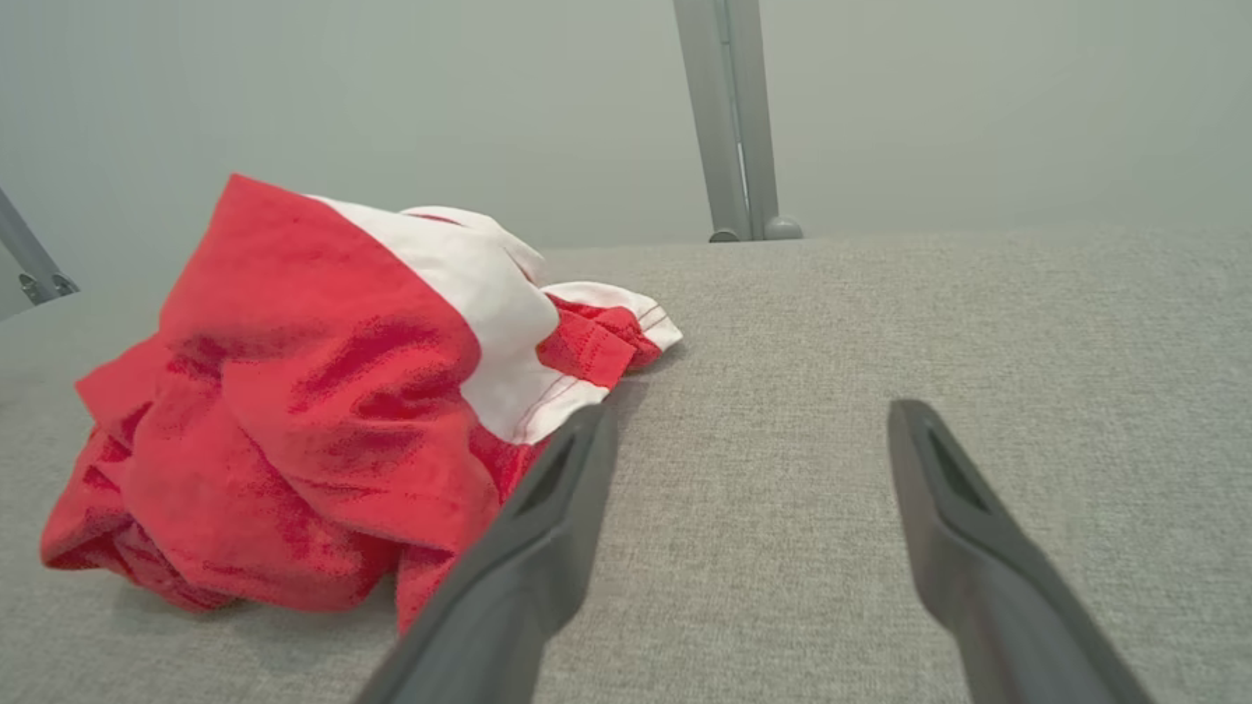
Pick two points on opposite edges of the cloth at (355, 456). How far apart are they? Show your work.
True size ≈ 12.1 cm
Edge pixels: (319, 610), (414, 210)
Size in pixels = √((414 - 319)² + (610 - 210)²) = 411 px
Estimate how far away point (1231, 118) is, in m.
0.577
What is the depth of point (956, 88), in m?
0.610
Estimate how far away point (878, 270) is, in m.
0.357
